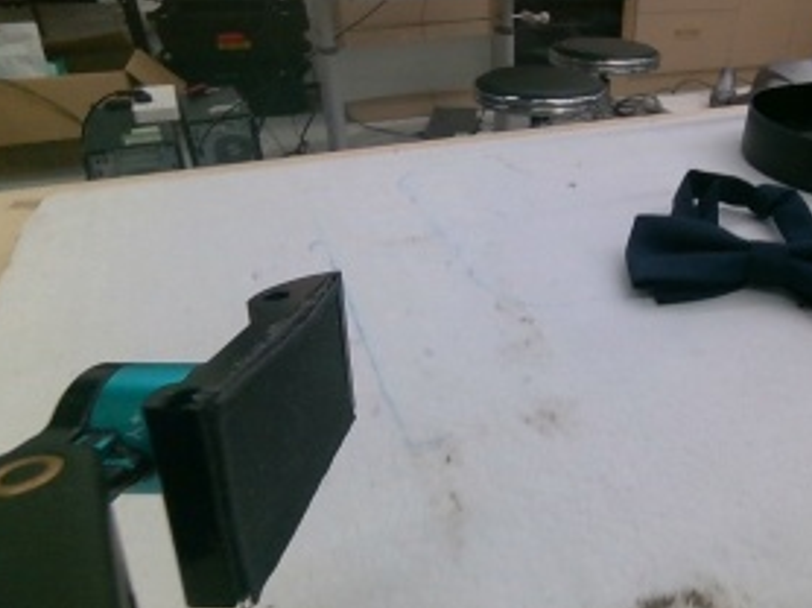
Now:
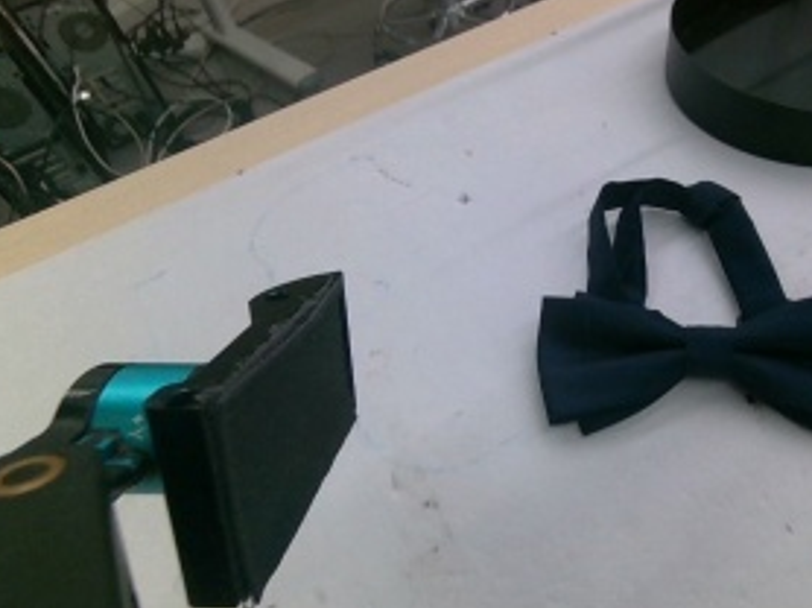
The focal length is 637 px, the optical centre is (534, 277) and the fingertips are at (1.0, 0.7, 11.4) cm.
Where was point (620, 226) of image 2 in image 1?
[700, 198]
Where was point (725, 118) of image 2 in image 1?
[791, 162]
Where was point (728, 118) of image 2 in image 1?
[793, 162]
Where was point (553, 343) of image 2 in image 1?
[640, 242]
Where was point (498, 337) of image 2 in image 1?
[592, 250]
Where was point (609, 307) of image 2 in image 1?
[688, 222]
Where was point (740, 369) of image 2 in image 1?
[794, 272]
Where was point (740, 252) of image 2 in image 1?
[796, 223]
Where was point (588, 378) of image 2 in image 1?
[667, 262]
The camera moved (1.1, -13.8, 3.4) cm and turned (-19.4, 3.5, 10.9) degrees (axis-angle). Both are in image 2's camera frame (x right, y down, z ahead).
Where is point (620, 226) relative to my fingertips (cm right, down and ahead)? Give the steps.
In image 1: (700, 198)
Lens distortion: small
Without the rotation = (700, 198) rotated by (19.4, -3.5, -10.9) degrees = (634, -67)
Parallax in y = -67 - 226 = -293 px
Pixels from centre = -67 - 277 = -344 px
Depth = (focal length * move down - pixels from centre * move ahead) / parallax = (637 * (-13.8) - (-344) * 3.4) / (-293) = (-8790.6 - (-1169.6)) / (-293) = -7621 / (-293) = 26.0 cm
Right of the camera = (x - centre x) * depth / focal length = (620 - 534) * 26.0 / 637 = 3.5 cm
Down from the camera = (y - centre y) * depth / focal length = (226 - 277) * 26.0 / 637 = -2.1 cm
From the fingertips = (right, down, depth) - fingertips = (3.5, -2.1, 26.0) - (1.0, 0.7, 11.4) = (2.5, -2.8, 14.6) cm
Would the fingertips close on that exact spot? no
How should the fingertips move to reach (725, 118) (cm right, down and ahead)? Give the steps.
In image 1: (791, 162)
Lens distortion: small
Without the rotation = (791, 162) rotated by (19.4, -3.5, -10.9) degrees = (729, -130)
Parallax in y = -130 - 118 = -248 px
Pixels from centre = -130 - 277 = -407 px
Depth = (focal length * move down - pixels from centre * move ahead) / parallax = (637 * (-13.8) - (-407) * 3.4) / (-248) = (-8790.6 - (-1383.8)) / (-248) = -7406.8 / (-248) = 29.9 cm
Right of the camera = (x - centre x) * depth / focal length = (725 - 534) * 29.9 / 637 = 9.0 cm
Down from the camera = (y - centre y) * depth / focal length = (118 - 277) * 29.9 / 637 = -7.5 cm
From the fingertips = (right, down, depth) - fingertips = (9.0, -7.5, 29.9) - (1.0, 0.7, 11.4) = (8.0, -8.2, 18.5) cm
Would the fingertips close on that exact spot? no
